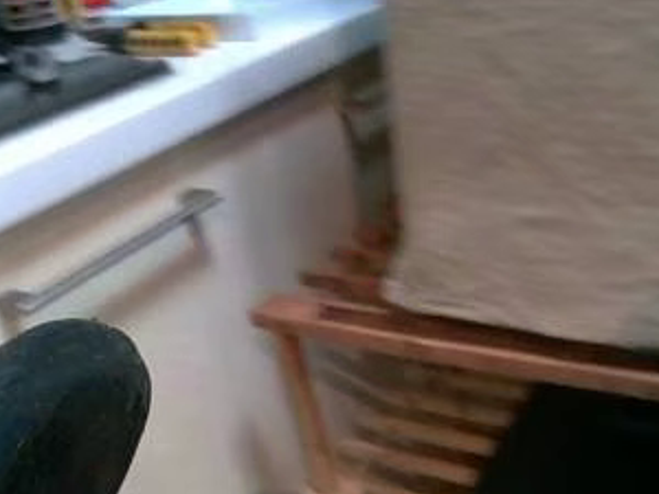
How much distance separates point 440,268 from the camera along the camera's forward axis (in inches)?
22.39

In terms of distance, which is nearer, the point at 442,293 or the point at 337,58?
the point at 442,293

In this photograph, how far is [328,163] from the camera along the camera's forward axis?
0.824m

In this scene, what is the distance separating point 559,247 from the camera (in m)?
0.516

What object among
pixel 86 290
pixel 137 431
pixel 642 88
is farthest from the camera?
pixel 86 290

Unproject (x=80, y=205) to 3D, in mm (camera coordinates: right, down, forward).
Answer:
(-163, -27, 593)

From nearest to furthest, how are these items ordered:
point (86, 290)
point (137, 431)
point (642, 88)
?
point (137, 431)
point (642, 88)
point (86, 290)

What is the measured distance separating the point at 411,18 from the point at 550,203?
0.131 metres

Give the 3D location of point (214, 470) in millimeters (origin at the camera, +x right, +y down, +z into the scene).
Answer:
(-96, 187, 740)

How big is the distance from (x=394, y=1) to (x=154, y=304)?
0.284m

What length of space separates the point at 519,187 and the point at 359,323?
164 millimetres

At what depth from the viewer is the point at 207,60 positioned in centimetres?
72.2

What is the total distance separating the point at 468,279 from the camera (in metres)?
0.559

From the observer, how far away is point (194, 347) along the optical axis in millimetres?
698

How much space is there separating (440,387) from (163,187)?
332 millimetres

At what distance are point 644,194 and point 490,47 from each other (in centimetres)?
11.5

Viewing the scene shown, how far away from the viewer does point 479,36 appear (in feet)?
1.618

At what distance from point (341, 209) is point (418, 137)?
312 millimetres

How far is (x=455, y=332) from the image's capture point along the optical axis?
587 mm

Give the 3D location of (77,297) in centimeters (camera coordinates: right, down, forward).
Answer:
(-16.8, 3.4, 60.1)

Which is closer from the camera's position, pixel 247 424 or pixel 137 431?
pixel 137 431

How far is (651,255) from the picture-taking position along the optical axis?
48.7 cm

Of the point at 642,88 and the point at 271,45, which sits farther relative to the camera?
the point at 271,45
